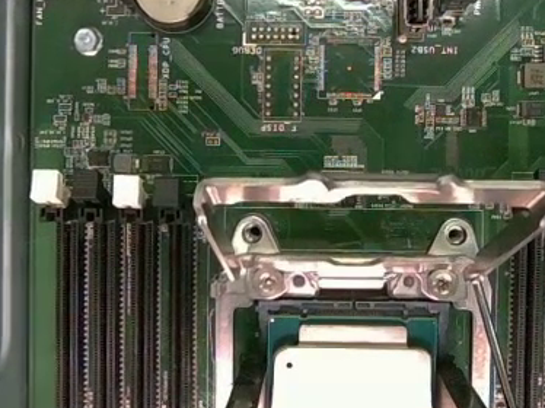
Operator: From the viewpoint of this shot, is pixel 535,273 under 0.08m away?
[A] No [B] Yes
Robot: [A] No
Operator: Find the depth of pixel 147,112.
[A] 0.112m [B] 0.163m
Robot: [B] 0.163m
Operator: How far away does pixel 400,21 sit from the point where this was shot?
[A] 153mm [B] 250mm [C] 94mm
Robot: [A] 153mm
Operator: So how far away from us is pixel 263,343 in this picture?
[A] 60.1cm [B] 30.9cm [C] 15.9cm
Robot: [C] 15.9cm
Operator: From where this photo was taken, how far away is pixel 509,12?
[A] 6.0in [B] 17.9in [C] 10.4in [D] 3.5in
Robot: [A] 6.0in
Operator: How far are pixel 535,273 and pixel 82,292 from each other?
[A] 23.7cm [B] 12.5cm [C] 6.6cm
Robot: [B] 12.5cm
